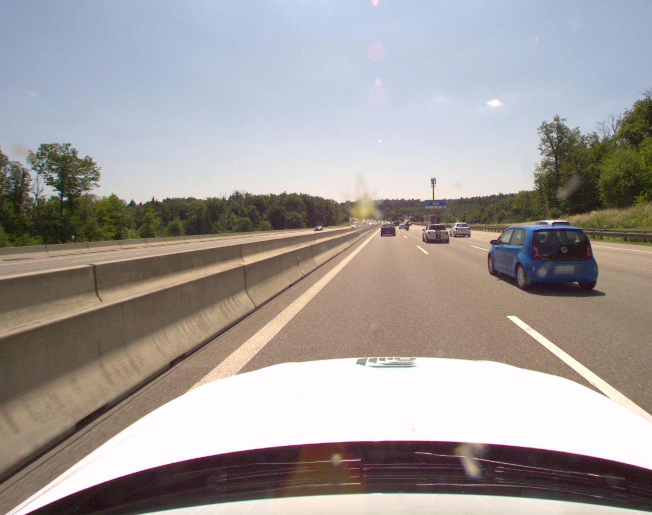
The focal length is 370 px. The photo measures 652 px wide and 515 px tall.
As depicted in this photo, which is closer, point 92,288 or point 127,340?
point 127,340

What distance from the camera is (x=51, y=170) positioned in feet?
224

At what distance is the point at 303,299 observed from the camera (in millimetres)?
7677

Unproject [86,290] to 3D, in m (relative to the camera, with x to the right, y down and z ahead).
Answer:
(-3.69, 0.47, 6.56)

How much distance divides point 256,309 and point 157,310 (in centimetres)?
260

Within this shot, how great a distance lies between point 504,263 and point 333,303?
4879 mm

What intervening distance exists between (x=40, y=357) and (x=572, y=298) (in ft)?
25.4

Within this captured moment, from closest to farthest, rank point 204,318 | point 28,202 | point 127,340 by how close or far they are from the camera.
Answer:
1. point 127,340
2. point 204,318
3. point 28,202

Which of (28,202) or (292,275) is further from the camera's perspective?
(28,202)

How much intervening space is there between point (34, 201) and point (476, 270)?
3078 inches

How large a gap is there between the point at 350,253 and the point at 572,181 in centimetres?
5900

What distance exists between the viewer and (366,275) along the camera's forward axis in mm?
10689

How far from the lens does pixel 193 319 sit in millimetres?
5101

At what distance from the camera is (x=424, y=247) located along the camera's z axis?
2157 centimetres

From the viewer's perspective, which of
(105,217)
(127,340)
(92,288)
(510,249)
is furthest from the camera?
(105,217)

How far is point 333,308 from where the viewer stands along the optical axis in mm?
6790

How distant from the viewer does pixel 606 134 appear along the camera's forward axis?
65335mm

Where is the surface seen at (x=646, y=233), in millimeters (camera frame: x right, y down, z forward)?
(22003, -1522, 22018)

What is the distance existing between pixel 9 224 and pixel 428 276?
70.2 metres

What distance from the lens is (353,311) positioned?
6493 mm

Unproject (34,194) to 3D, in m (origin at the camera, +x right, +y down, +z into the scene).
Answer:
(-47.12, -10.76, 68.16)

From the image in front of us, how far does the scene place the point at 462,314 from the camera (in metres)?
5.86

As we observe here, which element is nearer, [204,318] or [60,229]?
[204,318]
